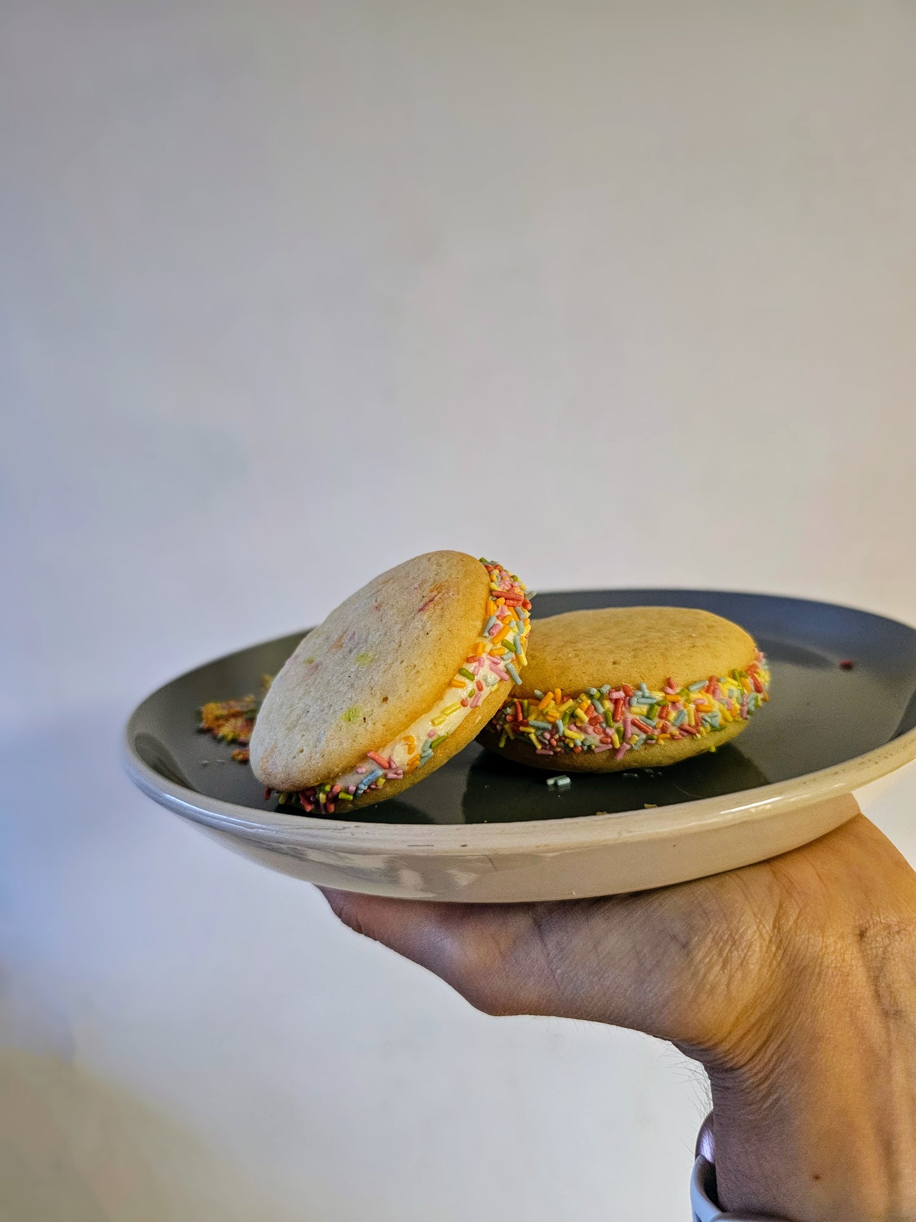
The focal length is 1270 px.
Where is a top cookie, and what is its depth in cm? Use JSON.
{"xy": [378, 671], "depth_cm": 30.8}
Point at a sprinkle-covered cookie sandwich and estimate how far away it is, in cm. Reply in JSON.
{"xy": [631, 690], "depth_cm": 32.5}
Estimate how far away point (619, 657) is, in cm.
33.5
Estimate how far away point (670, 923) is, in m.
0.29
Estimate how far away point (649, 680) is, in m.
0.33
